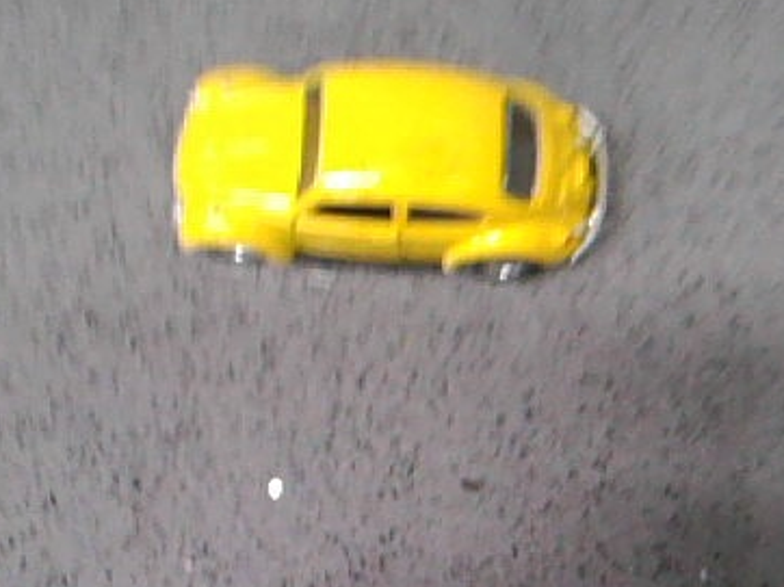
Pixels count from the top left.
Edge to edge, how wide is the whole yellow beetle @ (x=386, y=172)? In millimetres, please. 49 mm wide.
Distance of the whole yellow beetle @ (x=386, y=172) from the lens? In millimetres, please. The depth is 246 mm.
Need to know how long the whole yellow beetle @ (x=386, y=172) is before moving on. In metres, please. Approximately 0.11 m.
